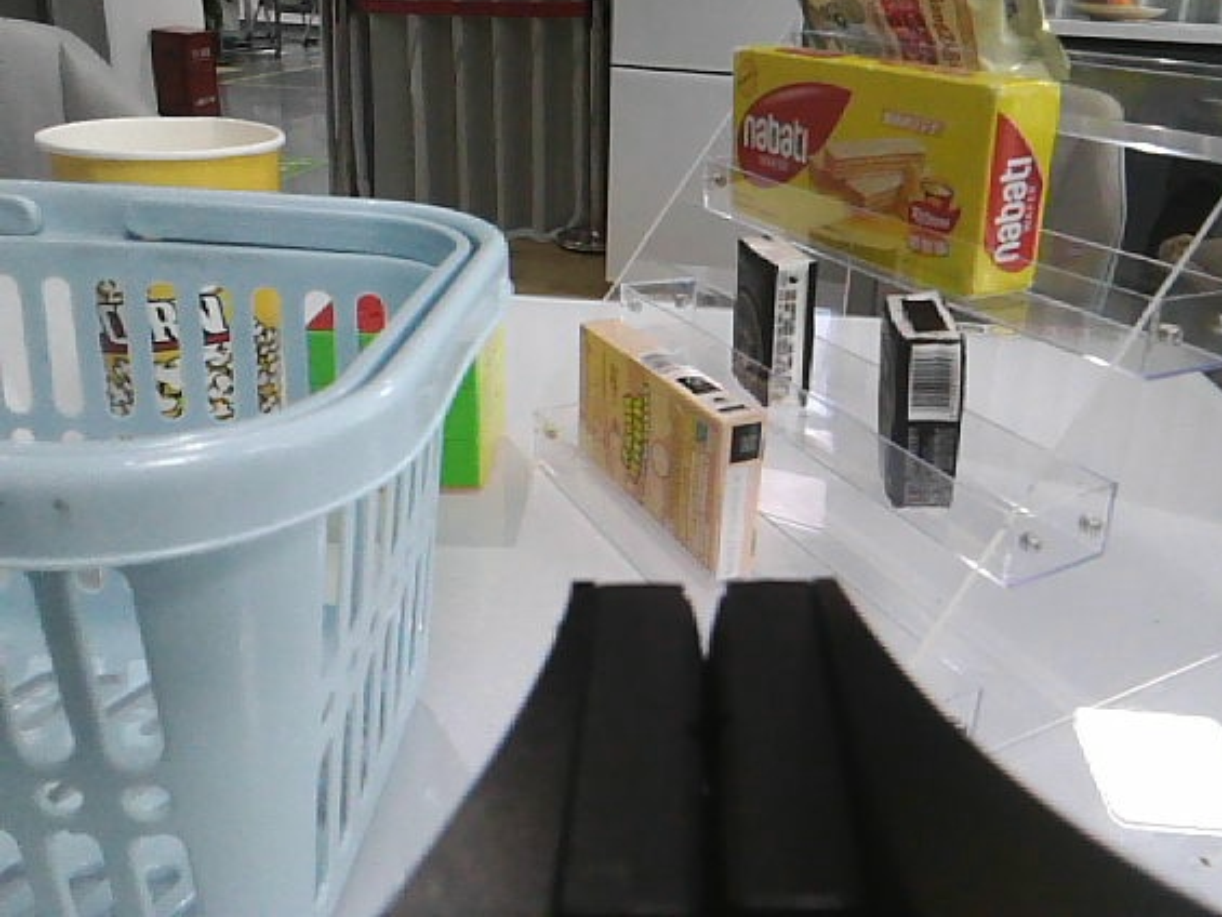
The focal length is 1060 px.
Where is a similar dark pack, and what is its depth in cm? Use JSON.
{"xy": [773, 319], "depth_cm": 49.9}
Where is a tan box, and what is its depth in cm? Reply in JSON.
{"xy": [673, 442], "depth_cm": 50.8}
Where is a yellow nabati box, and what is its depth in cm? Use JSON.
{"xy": [898, 148], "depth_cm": 48.2}
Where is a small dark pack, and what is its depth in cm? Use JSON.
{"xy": [920, 401], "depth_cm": 42.3}
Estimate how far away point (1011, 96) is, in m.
0.434
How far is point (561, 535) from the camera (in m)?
0.541
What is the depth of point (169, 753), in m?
0.232
